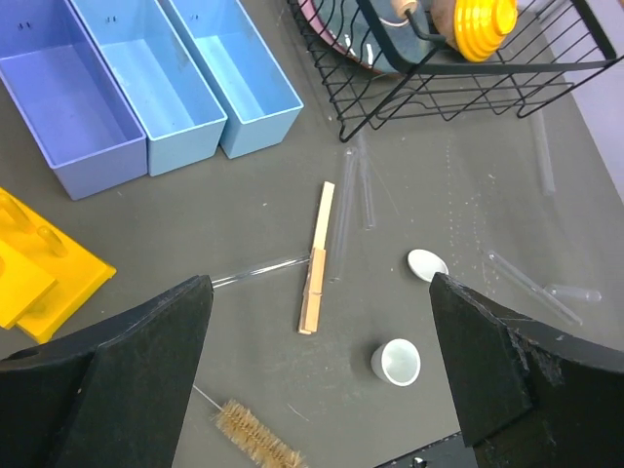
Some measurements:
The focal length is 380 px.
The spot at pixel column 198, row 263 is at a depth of 37.1 centimetres.
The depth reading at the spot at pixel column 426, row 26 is 57.0 centimetres.
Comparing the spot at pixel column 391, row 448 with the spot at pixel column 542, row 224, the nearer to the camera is the spot at pixel column 391, row 448.
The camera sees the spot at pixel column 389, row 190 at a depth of 49.6 centimetres.
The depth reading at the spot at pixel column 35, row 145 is 34.9 centimetres.
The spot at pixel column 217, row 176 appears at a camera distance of 40.9 centimetres.
